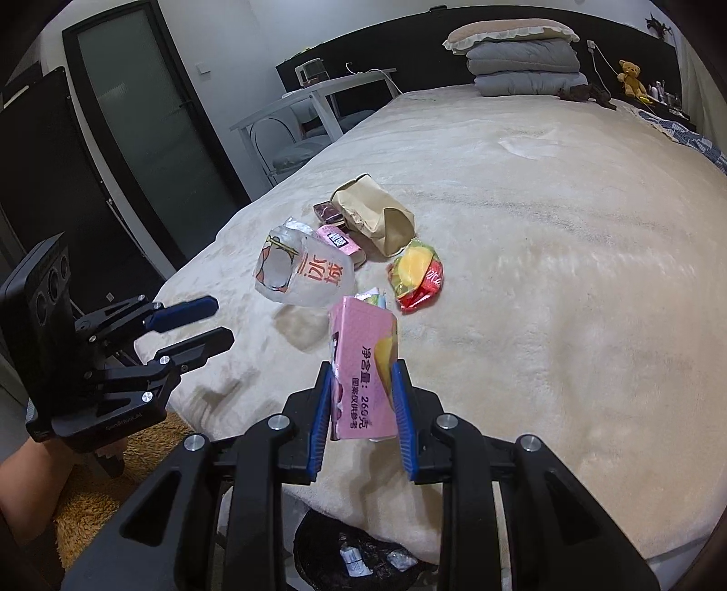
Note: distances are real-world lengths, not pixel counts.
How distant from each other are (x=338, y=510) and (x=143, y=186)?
163.7 centimetres

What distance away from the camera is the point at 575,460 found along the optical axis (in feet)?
0.375

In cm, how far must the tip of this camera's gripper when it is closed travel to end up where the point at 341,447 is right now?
8.6

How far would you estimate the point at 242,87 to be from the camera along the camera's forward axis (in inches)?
55.16

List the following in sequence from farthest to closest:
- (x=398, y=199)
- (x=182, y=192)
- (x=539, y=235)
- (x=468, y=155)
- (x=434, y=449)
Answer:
(x=182, y=192)
(x=468, y=155)
(x=398, y=199)
(x=539, y=235)
(x=434, y=449)

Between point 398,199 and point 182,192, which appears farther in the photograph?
point 182,192

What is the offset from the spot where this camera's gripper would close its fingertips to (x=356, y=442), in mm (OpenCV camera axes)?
(-4, 63, 50)

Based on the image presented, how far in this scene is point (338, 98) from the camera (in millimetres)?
1693

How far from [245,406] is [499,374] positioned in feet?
0.694

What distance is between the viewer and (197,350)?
0.499 feet

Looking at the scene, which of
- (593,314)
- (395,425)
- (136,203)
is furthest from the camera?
(136,203)

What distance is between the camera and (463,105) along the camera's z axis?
80.4 centimetres

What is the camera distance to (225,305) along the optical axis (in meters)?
0.331

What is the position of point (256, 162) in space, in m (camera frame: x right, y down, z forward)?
(-0.554, -0.742, 1.291)

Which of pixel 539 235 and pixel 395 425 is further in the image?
pixel 539 235

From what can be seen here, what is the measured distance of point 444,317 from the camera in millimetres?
220

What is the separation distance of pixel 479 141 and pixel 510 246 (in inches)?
13.70

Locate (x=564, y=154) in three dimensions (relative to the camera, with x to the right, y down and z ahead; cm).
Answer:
(34.4, -24.8, 32.7)

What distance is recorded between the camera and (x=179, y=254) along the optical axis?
1.336m

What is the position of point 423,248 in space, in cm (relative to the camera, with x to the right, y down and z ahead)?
(5.8, -4.9, 24.8)

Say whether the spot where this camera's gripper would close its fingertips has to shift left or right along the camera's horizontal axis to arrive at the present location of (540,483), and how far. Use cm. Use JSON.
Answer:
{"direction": "right", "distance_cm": 4.4}

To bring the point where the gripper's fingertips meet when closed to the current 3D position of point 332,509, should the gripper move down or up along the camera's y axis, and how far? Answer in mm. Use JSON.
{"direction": "down", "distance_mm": 114}

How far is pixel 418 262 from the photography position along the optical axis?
242mm

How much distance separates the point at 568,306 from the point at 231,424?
30.9 cm

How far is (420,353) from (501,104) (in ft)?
3.381

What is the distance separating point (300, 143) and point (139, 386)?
159.7 centimetres

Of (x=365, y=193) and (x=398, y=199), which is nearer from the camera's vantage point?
(x=365, y=193)
